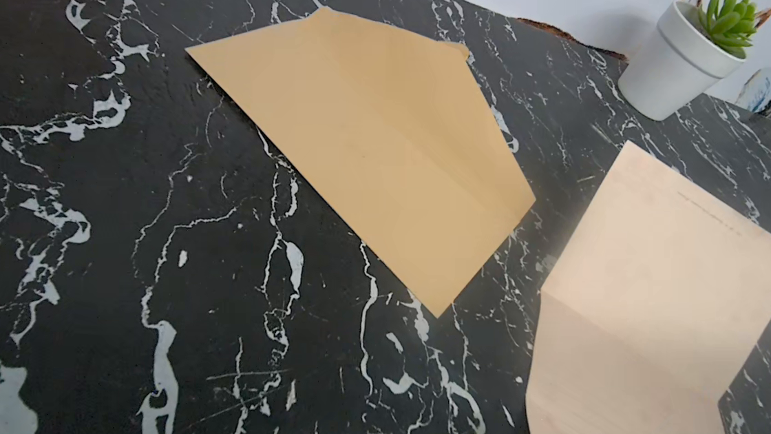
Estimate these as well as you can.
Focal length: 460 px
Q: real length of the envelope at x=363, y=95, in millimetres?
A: approx. 215 millimetres
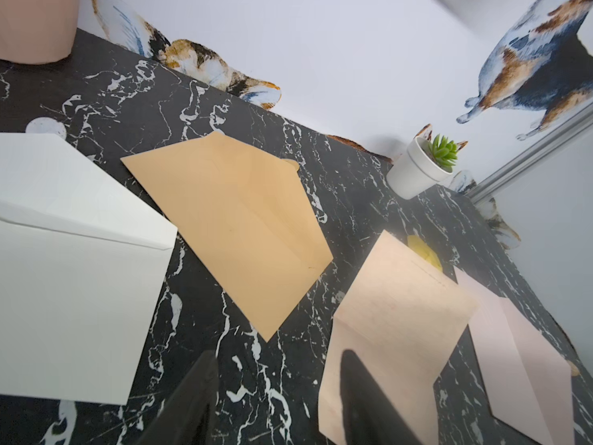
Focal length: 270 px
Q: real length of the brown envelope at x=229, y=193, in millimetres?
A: approx. 214 millimetres
